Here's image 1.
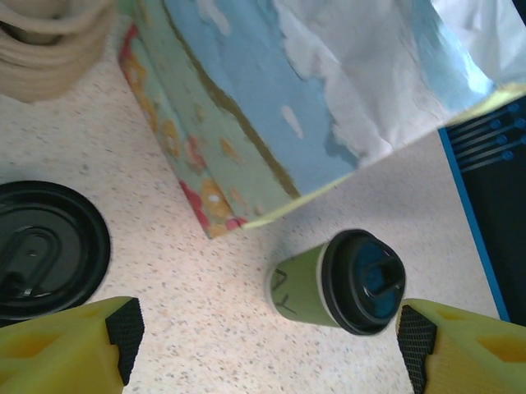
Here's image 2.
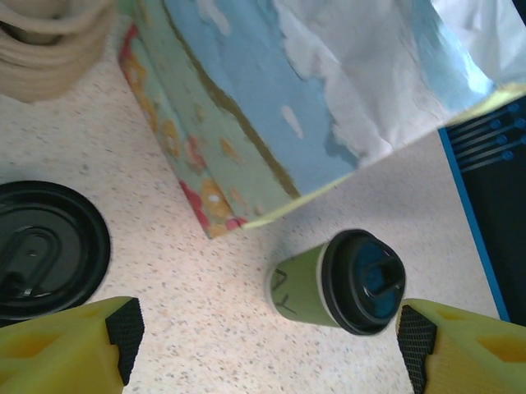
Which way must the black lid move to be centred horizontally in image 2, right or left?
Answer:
Left.
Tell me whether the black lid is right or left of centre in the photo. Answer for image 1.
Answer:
Right.
